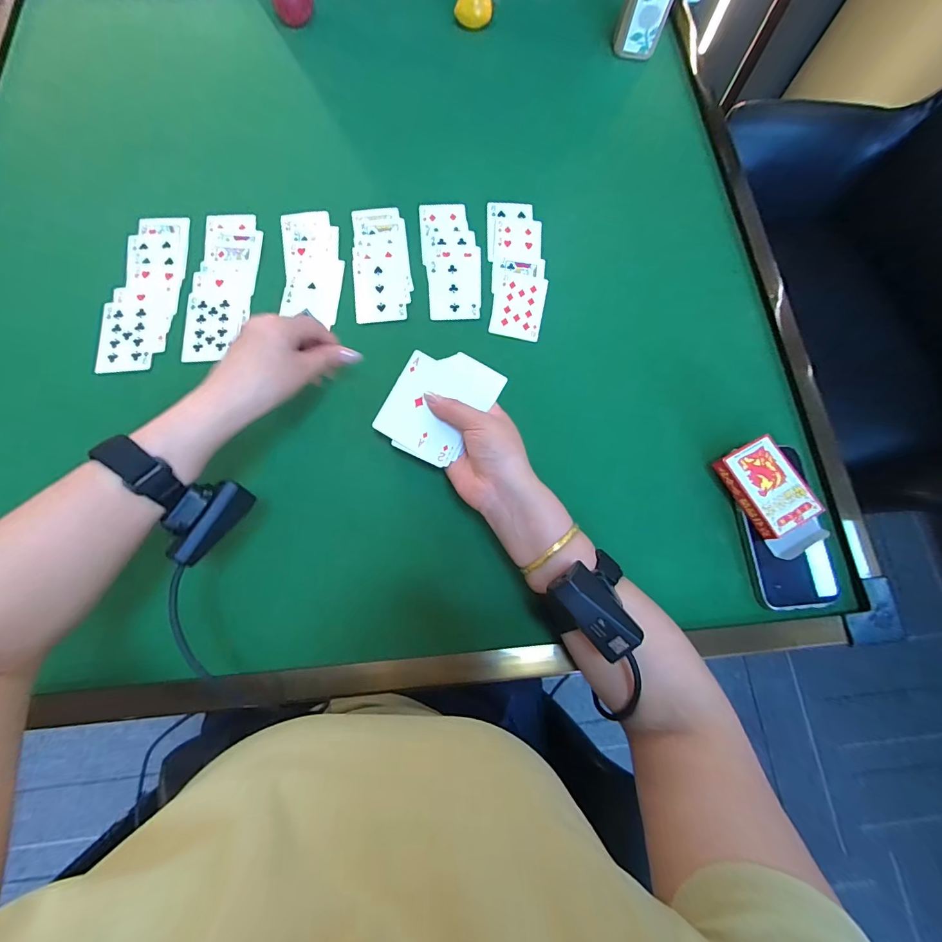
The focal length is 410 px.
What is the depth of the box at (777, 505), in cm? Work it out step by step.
Edges: (740, 448), (810, 547)
Physical size ≈ 12.2 cm
Size in the image = sqrt((810 - 740)^2 + (547 - 448)^2) = 121 px
Depth = focal length * physical size / size in the image = 410 * 12.2 / 121 = 41.3 cm
